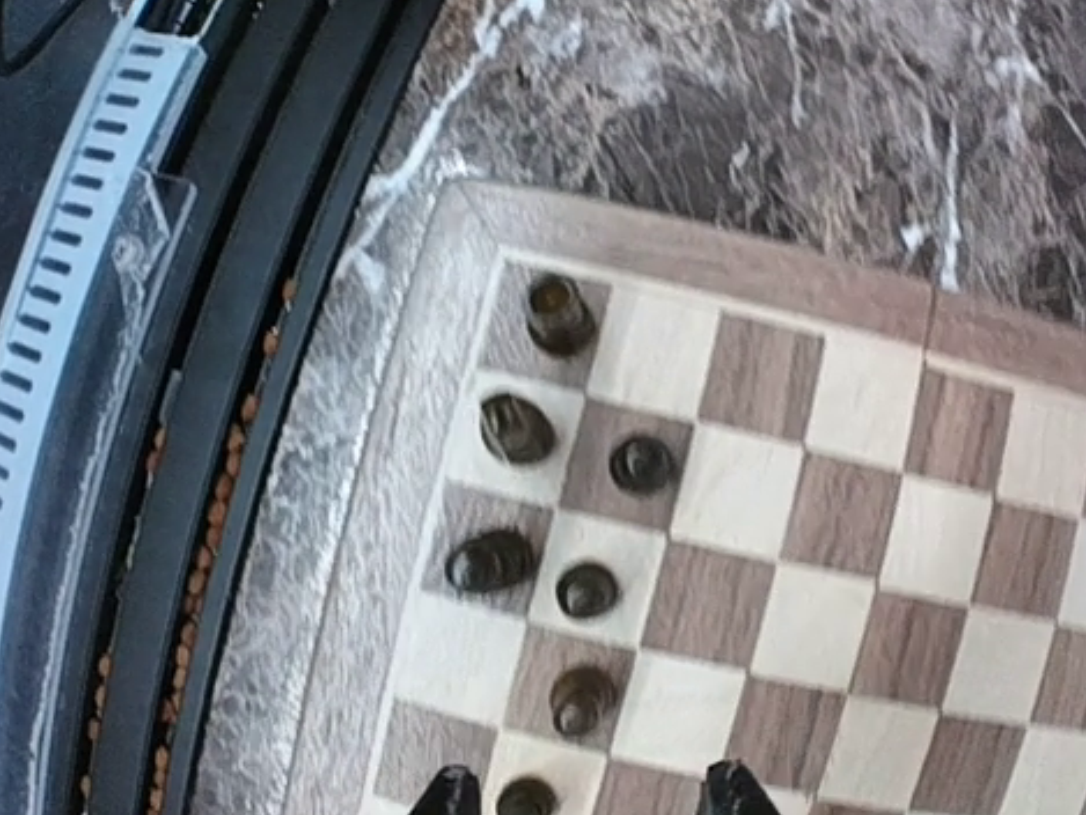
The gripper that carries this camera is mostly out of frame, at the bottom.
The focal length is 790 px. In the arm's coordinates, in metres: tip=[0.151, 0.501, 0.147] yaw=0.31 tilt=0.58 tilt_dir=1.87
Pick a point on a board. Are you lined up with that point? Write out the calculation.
Board: pixel (943, 579)
Spot straight below the gripper: (592, 652)
Offset right in the image: about 0.095 m
Offset up in the image: about 0.016 m
Image right, in the arm's axes = (cos(yaw), sin(yaw)) = (cos(0.31), sin(0.31)) = (0.952, 0.305)
Image up, in the arm's axes = (-sin(yaw), cos(yaw)) = (-0.305, 0.952)
Move = offset right * image right + offset up * image up = 0.095 * (0.952, 0.305) + 0.016 * (-0.305, 0.952) = (0.086, 0.044) m
Target = tip + move = (0.151, 0.501) + (0.086, 0.044) = (0.237, 0.545) m
Length of the move = sqrt(0.086^2 + 0.044^2) = 0.097 m
Lined up (within 0.02 m)? 0.097 >= 0.02, so no
